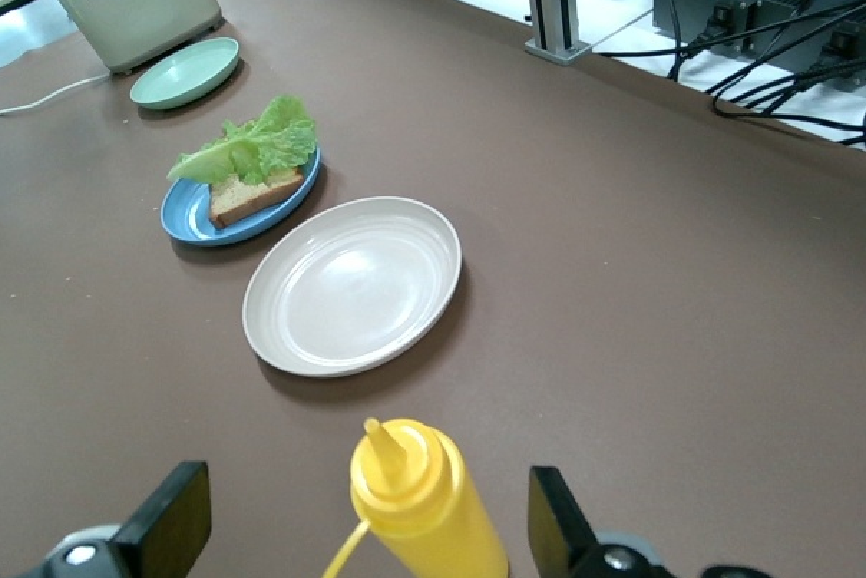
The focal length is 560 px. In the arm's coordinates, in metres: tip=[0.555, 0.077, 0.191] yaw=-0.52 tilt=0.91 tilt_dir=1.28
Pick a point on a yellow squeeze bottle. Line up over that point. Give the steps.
Yellow squeeze bottle: at (412, 488)
Spot straight below the gripper: (431, 546)
Error right in the picture ≈ -0.002 m
Error up in the picture ≈ 0.015 m
Picture right, in the arm's axes = (cos(yaw), sin(yaw)) = (cos(-0.52), sin(-0.52)) = (0.868, -0.497)
Picture up, in the arm's axes = (-sin(yaw), cos(yaw)) = (0.497, 0.868)
Move = error right * picture right + error up * picture up = -0.002 * (0.868, -0.497) + 0.015 * (0.497, 0.868) = (0.006, 0.014) m
Target = tip + move = (0.555, 0.077) + (0.006, 0.014) = (0.561, 0.091) m
Length of the move = sqrt(0.006^2 + 0.014^2) = 0.015 m
Already lined up (within 0.02 m)? 0.015 < 0.02, so yes
